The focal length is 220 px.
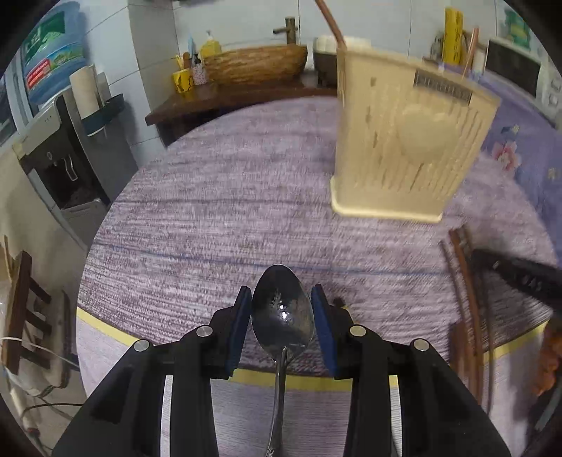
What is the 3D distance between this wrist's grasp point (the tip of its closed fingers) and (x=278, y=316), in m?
0.018

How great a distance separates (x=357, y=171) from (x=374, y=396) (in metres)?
0.164

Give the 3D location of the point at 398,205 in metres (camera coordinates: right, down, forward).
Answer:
(0.115, -0.030, 0.190)

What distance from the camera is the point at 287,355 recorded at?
10.8cm

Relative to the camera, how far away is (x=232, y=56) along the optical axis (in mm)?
467

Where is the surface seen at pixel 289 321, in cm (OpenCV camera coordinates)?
(0.4, 4.7, 11.4)

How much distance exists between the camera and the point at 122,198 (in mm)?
250

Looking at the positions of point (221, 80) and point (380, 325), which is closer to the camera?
point (380, 325)

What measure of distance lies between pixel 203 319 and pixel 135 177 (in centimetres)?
26.9

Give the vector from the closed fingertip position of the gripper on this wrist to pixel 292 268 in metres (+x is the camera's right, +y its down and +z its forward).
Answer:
(0.009, -0.008, 0.044)

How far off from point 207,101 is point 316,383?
0.719m

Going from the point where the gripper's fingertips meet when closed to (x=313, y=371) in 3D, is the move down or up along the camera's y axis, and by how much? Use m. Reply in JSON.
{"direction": "down", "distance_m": 0.056}

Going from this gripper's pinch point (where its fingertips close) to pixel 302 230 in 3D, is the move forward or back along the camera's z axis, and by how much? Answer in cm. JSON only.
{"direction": "forward", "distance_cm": 6.8}

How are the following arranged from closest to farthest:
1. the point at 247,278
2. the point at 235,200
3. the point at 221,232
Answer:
the point at 247,278
the point at 221,232
the point at 235,200

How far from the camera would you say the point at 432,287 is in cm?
15.2

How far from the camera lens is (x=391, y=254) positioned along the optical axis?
0.176 m

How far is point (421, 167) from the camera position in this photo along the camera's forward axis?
0.150 meters

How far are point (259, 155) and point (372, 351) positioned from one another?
275 mm

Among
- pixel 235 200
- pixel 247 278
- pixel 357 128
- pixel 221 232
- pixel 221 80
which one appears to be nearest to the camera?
pixel 357 128

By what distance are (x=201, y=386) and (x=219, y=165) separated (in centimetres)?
27.2

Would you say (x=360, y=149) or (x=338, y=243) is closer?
(x=360, y=149)

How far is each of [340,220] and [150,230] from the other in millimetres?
205

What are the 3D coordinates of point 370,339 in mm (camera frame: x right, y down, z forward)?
(33, 39, 70)

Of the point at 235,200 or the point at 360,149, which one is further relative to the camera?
the point at 235,200

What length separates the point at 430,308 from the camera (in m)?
0.141

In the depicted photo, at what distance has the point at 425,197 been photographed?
17.6 cm

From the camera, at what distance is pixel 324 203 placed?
0.718ft
